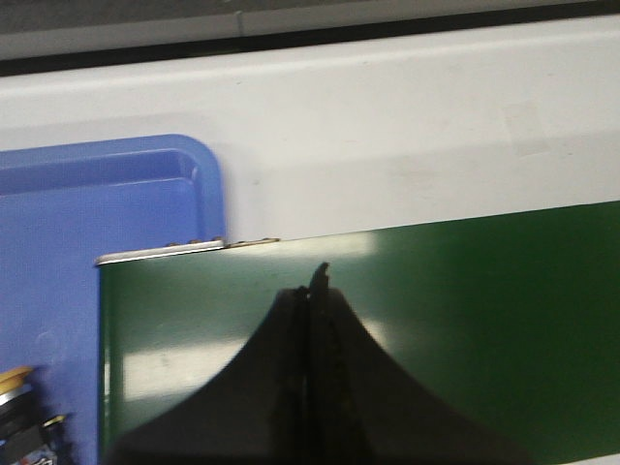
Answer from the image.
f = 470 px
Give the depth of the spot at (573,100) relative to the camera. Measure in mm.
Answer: 408 millimeters
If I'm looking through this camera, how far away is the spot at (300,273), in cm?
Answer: 29.2 centimeters
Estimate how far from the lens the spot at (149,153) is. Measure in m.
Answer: 0.346 meters
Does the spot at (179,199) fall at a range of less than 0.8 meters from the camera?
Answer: Yes
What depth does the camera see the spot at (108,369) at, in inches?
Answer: 10.7 inches
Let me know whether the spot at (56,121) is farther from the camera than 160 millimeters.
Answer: Yes
